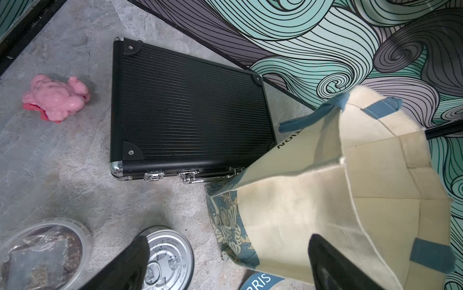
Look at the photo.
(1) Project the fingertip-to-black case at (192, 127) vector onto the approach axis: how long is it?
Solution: 18.6 centimeters
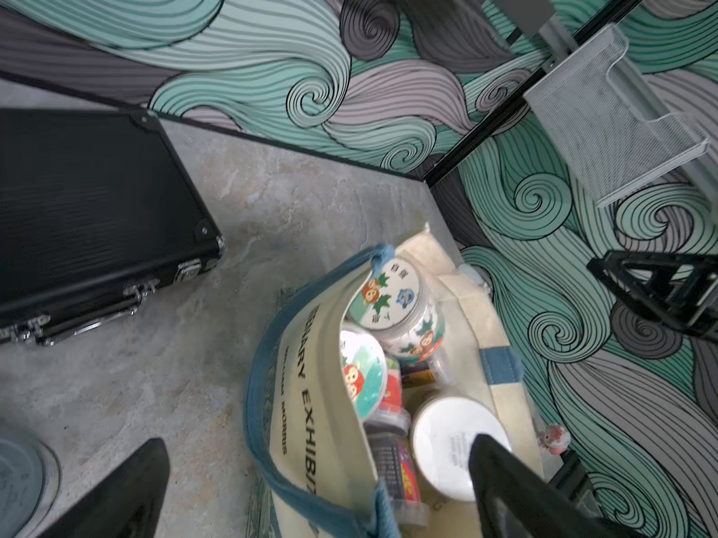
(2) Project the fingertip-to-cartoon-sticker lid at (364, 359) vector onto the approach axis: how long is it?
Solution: 13.8 centimeters
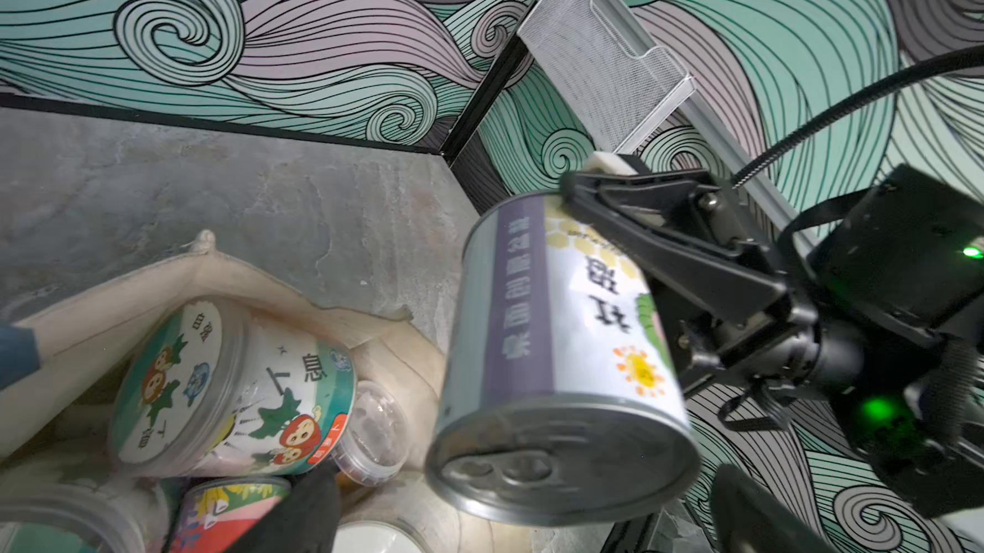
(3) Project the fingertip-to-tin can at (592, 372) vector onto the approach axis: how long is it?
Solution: 0.8 centimeters
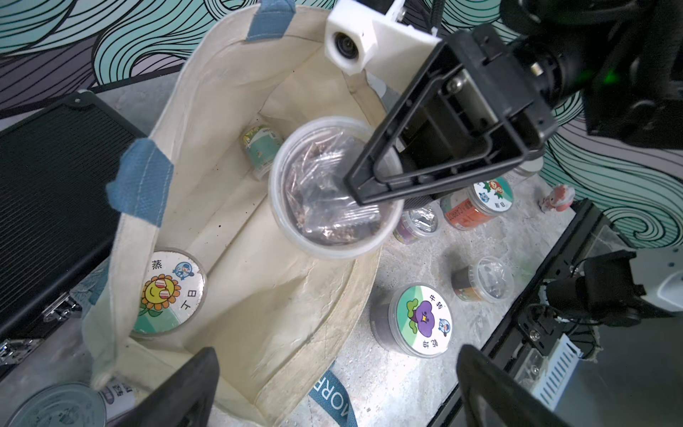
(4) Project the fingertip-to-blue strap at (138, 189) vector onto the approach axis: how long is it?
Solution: 5.1 centimeters
